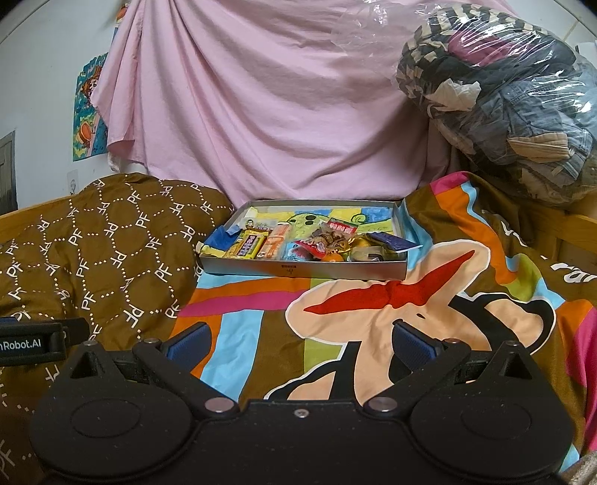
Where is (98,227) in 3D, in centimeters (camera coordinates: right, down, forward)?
(-38.9, -5.6, 42.7)

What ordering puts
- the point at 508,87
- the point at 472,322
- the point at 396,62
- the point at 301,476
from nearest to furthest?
the point at 301,476 < the point at 472,322 < the point at 508,87 < the point at 396,62

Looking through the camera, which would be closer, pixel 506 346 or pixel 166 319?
pixel 506 346

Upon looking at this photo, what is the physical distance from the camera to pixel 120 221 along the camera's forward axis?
17.90 inches

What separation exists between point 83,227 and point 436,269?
0.625 meters

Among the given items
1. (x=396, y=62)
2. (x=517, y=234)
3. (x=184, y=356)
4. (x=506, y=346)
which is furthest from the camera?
(x=396, y=62)

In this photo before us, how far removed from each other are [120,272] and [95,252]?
0.070 m

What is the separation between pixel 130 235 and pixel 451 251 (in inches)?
21.84

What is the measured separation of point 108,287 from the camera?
36.7 cm

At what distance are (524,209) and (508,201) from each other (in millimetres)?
45

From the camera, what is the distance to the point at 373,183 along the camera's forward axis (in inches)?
25.43

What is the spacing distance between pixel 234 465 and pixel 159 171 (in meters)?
0.730

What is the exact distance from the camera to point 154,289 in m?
0.377

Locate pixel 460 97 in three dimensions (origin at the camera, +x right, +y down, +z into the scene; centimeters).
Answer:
(28.8, -29.1, 38.6)

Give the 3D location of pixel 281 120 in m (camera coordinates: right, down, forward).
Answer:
(-0.052, -0.335, 0.627)

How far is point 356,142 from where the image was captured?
2.055 feet

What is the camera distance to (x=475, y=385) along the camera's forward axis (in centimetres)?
5.7

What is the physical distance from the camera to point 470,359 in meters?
0.077

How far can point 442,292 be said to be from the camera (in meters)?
0.355

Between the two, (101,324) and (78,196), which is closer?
(101,324)

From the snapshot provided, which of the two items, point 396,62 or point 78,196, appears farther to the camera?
point 396,62

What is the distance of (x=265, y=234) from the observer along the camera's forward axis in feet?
1.768

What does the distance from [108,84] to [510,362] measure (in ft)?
3.010
